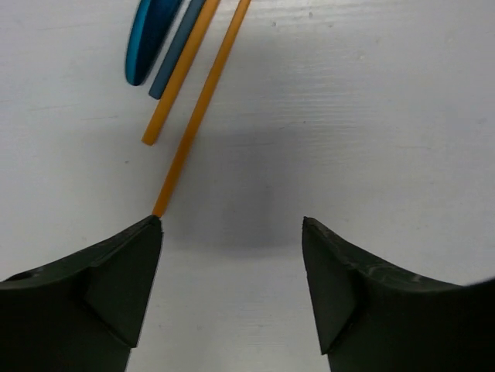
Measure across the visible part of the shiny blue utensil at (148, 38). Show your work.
True size ≈ 1.6 cm
Edge pixels: (131, 31), (162, 44)
Size in pixels = √((162 - 131)² + (44 - 31)²) = 34 px
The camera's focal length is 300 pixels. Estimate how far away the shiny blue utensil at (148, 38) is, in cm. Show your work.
Depth = focal length × true size / size in pixels = 300 × 1.6 / 34 = 14.1 cm
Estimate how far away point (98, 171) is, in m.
0.20
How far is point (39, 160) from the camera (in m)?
0.19
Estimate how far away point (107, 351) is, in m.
0.09
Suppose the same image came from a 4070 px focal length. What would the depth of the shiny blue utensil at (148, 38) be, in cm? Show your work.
Depth = focal length × true size / size in pixels = 4070 × 1.6 / 34 = 191.5 cm
